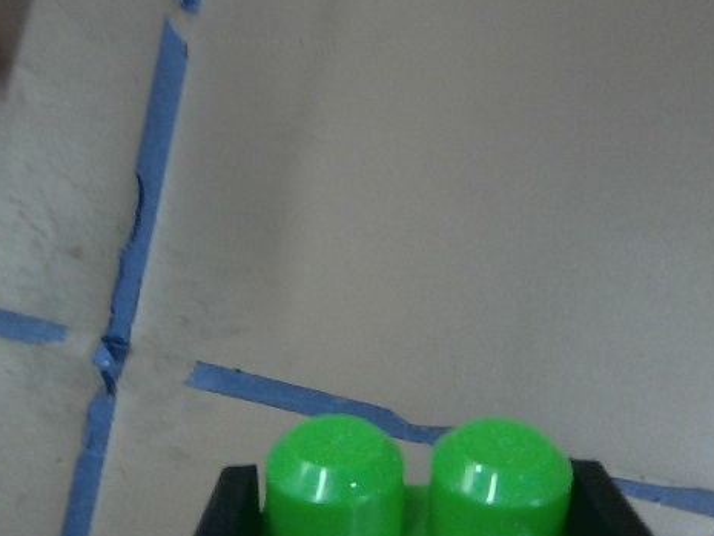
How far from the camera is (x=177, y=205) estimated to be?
0.242m

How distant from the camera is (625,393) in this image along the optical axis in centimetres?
26.0

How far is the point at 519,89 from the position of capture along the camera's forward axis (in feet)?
0.769

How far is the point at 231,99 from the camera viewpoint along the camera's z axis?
0.234 meters

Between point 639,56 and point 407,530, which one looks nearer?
point 407,530

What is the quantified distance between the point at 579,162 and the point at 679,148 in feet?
0.111

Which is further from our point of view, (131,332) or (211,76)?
(131,332)

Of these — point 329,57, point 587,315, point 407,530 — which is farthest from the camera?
point 587,315

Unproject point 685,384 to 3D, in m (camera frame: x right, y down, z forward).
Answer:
(0.119, 0.042, 0.259)

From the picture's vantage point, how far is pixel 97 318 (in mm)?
252

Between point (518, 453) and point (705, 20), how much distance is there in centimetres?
16.8

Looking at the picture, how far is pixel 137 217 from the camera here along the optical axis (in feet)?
0.798

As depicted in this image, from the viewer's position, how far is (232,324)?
0.828 feet

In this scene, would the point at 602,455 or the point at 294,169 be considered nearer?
the point at 294,169

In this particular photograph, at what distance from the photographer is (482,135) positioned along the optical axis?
0.238 meters

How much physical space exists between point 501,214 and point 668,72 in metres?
0.071

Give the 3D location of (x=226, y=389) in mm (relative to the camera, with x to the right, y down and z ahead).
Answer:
(-47, 43, 258)

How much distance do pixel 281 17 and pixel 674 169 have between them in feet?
0.463

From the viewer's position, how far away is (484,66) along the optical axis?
233 millimetres

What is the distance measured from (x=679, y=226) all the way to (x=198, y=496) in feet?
0.650

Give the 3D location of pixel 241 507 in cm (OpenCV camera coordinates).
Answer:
(-2.2, 4.5, 13.6)

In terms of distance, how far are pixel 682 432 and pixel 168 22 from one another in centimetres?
23.1

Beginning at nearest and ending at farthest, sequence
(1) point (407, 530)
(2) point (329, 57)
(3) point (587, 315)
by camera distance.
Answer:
1. (1) point (407, 530)
2. (2) point (329, 57)
3. (3) point (587, 315)
